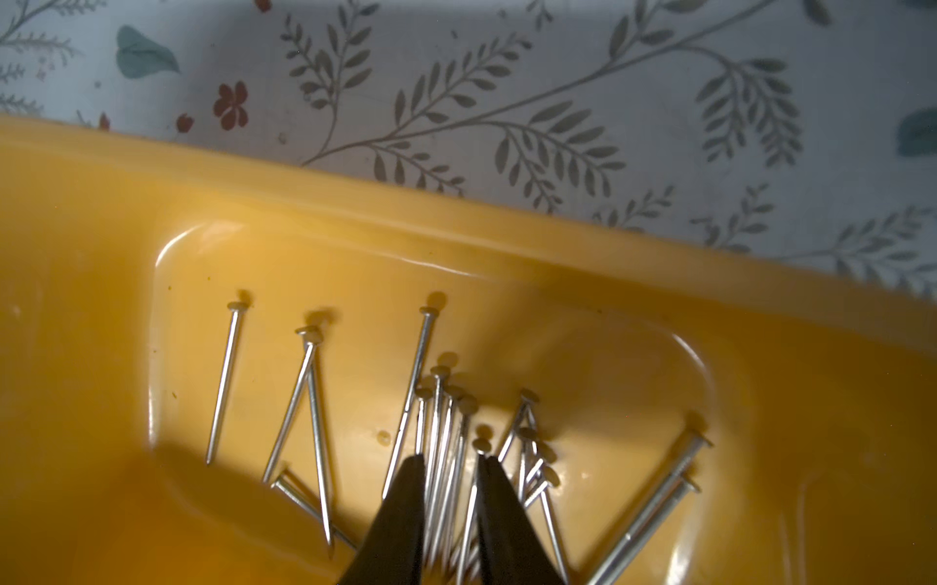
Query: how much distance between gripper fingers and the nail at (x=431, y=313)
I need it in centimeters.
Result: 4.6
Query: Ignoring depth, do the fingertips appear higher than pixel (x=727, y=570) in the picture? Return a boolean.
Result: true
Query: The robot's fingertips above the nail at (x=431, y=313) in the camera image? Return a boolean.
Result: false
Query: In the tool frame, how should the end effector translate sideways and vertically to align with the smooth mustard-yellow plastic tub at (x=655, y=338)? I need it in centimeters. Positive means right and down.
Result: (6.0, -3.0)
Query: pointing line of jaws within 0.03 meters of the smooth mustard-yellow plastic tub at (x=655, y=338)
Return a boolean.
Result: false
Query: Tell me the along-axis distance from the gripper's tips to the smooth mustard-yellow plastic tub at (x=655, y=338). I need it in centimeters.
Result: 2.0
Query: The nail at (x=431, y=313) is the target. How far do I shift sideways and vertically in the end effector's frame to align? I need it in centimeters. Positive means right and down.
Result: (-0.9, -3.0)
